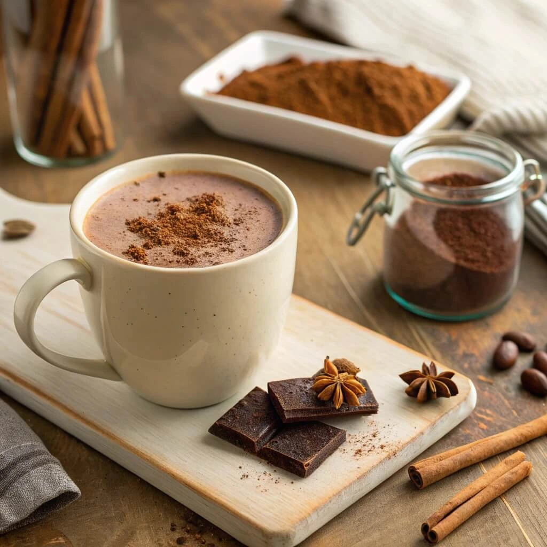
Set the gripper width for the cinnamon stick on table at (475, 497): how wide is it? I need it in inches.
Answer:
0.4in.
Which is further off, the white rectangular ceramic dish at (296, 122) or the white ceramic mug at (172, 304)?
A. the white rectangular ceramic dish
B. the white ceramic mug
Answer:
A
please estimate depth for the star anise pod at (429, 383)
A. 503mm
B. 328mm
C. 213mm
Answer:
A
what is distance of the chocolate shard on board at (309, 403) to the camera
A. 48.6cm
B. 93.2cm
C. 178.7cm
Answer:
A
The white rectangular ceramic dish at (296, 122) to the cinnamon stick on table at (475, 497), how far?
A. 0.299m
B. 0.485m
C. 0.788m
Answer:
A
